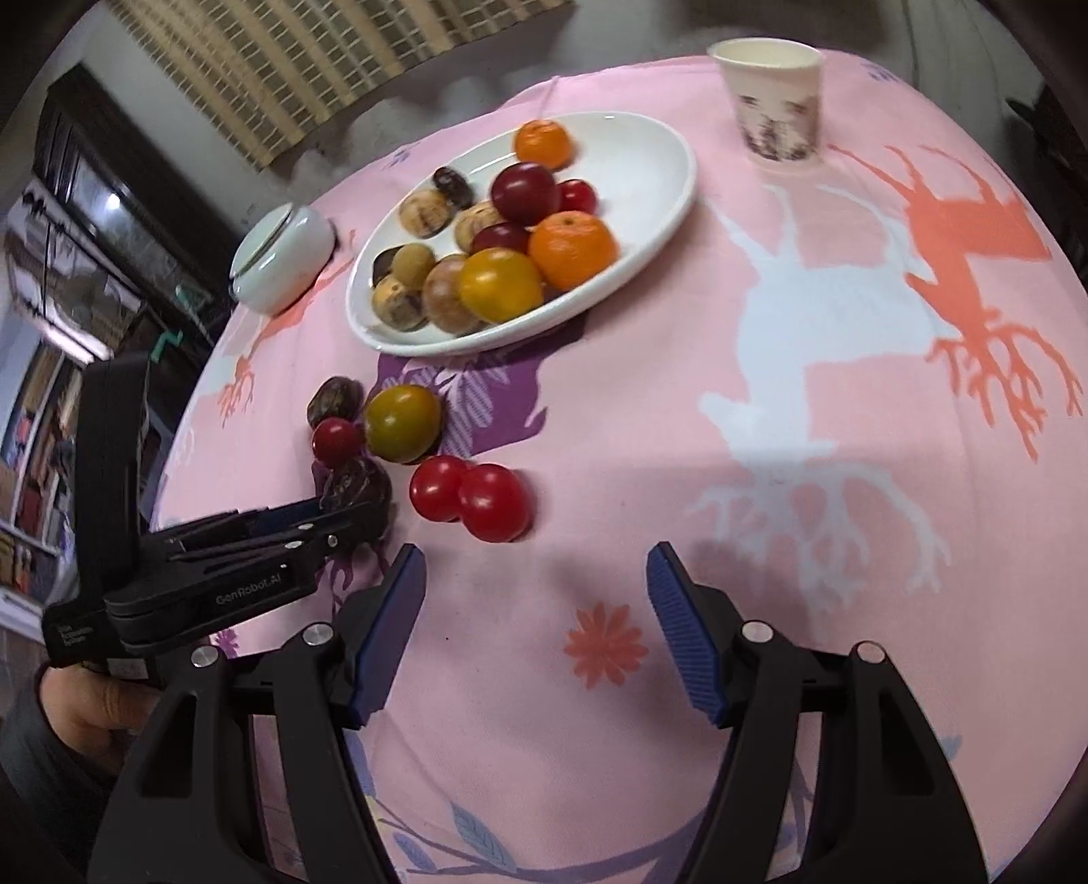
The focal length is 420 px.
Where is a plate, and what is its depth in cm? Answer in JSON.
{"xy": [640, 164], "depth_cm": 23.5}
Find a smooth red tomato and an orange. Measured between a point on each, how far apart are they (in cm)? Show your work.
Smooth red tomato: pixel (436, 480), depth ~ 18.0 cm
Orange: pixel (572, 247), depth ~ 18.2 cm
Gap in the image plane ~ 12.5 cm
Depth gap = 18.2 - 18.0 = 0.2 cm
Total distance = sqrt(gap in the image plane**2 + depth gap**2) = sqrt(12.5**2 + 0.2**2) = 12.5 cm
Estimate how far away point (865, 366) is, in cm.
13.5
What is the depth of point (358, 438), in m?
0.236
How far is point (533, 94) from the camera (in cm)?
37.1
